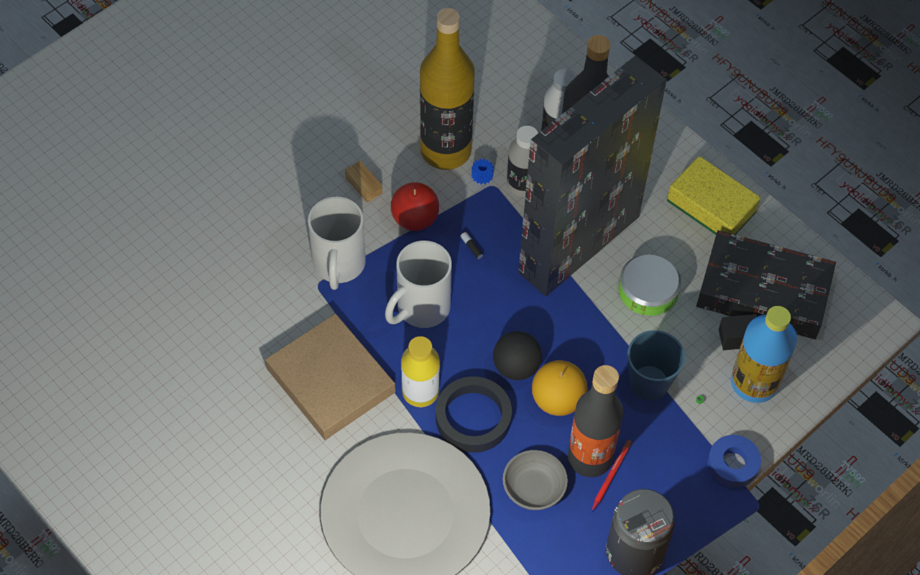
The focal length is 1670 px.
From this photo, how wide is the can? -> 0.08m wide.
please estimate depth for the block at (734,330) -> The depth is 2.29m.
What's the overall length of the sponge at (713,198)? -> I'd guess 0.12m.
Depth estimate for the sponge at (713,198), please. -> Around 2.39m.
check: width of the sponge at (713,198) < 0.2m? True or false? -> True
